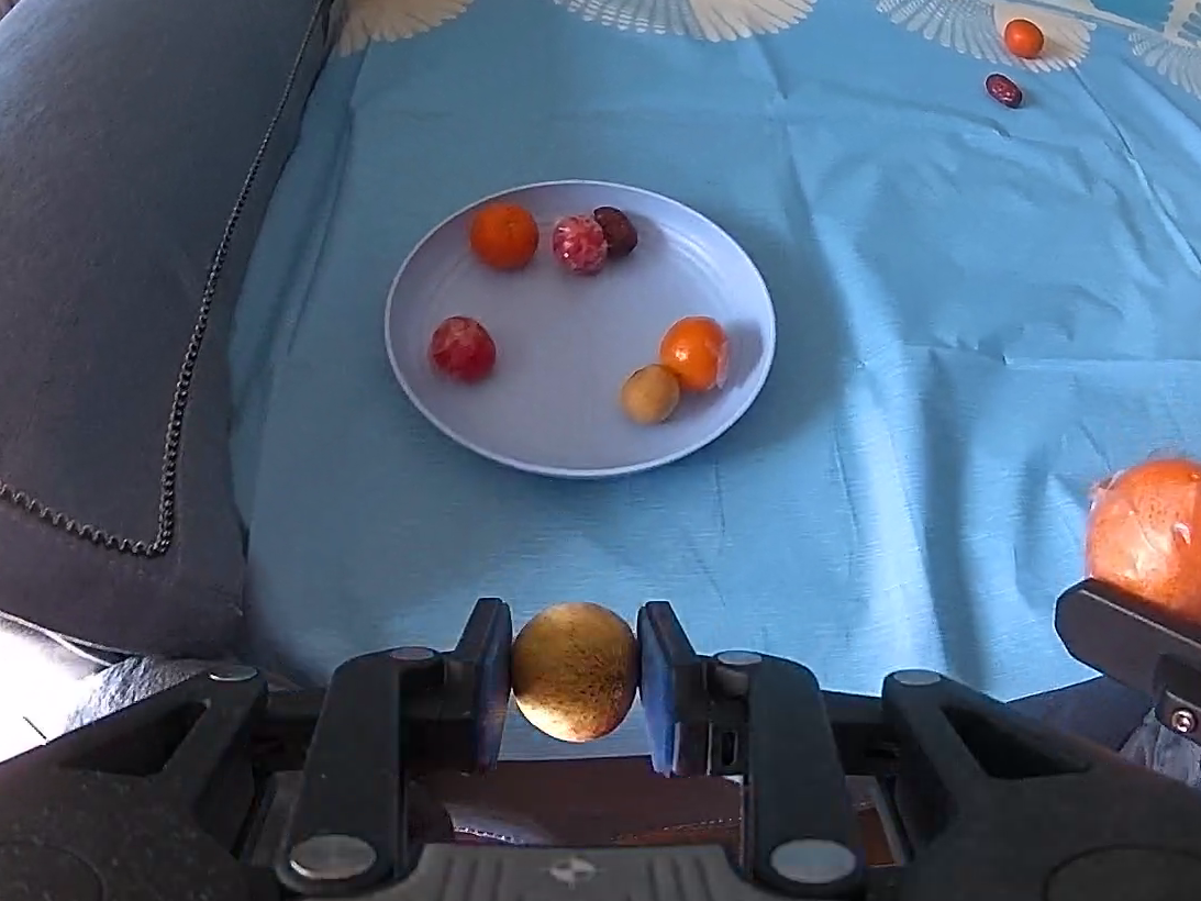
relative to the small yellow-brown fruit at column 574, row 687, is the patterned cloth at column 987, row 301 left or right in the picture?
right
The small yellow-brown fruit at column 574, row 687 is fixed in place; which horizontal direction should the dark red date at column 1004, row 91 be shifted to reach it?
left
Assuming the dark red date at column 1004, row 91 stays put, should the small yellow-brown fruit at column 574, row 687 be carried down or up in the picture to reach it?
up
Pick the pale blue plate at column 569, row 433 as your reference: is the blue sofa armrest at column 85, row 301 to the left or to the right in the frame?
left
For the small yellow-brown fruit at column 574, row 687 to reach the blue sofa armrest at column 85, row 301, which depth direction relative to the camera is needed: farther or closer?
farther
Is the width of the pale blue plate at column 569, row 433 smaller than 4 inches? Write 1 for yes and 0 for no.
0
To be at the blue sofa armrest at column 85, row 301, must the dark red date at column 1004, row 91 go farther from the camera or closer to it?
closer
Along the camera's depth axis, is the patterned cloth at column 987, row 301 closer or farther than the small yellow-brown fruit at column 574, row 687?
farther
